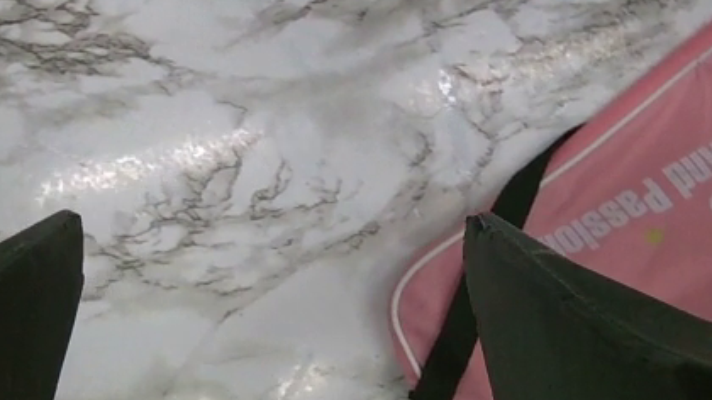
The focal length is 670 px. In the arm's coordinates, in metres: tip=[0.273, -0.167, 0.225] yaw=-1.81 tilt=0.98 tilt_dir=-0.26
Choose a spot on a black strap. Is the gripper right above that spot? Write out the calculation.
Black strap: at (455, 346)
Where the gripper would land: (281, 218)
Gap right in the image ≈ 0.085 m
Gap up in the image ≈ -0.063 m
Image right, in the arm's axes = (cos(yaw), sin(yaw)) = (cos(-1.81), sin(-1.81)) = (-0.237, -0.972)
Image up, in the arm's axes = (-sin(yaw), cos(yaw)) = (0.972, -0.237)
Move = gap right × image right + gap up × image up = 0.085 × (-0.237, -0.972) + (-0.063) × (0.972, -0.237) = (-0.081, -0.068) m
Goal = tip + move = (0.273, -0.167) + (-0.081, -0.068) = (0.192, -0.235) m
Distance to move = √((-0.081)² + (-0.068)²) = 0.106 m
Lined up (within 0.02 m)? 0.106 ≥ 0.02, so no
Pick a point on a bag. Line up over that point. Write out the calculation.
Bag: at (695, 192)
Where the gripper would land: (281, 218)
Gap right in the image ≈ 0.207 m
Gap up in the image ≈ 0.011 m
Image right, in the arm's axes = (cos(yaw), sin(yaw)) = (cos(-1.81), sin(-1.81)) = (-0.237, -0.972)
Image up, in the arm's axes = (-sin(yaw), cos(yaw)) = (0.972, -0.237)
Move = gap right × image right + gap up × image up = 0.207 × (-0.237, -0.972) + 0.011 × (0.972, -0.237) = (-0.038, -0.204) m
Goal = tip + move = (0.273, -0.167) + (-0.038, -0.204) = (0.235, -0.371) m
Distance to move = √((-0.038)² + (-0.204)²) = 0.208 m
Lined up before moving (within 0.02 m)? 0.208 ≥ 0.02, so no
